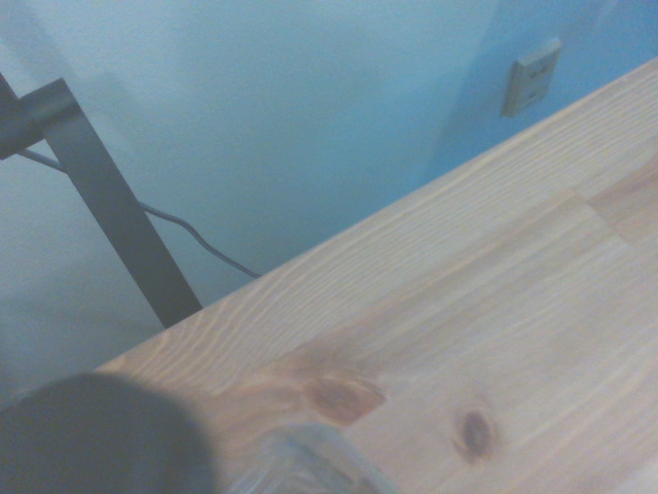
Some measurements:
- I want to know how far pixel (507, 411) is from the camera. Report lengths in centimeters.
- 29.2 cm
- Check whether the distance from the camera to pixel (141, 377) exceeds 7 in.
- yes
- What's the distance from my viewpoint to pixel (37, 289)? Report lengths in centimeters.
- 74.4 cm
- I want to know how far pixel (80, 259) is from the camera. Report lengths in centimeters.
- 74.8 cm
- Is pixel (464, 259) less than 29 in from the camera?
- yes
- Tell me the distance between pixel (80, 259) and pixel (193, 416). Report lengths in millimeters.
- 510 mm
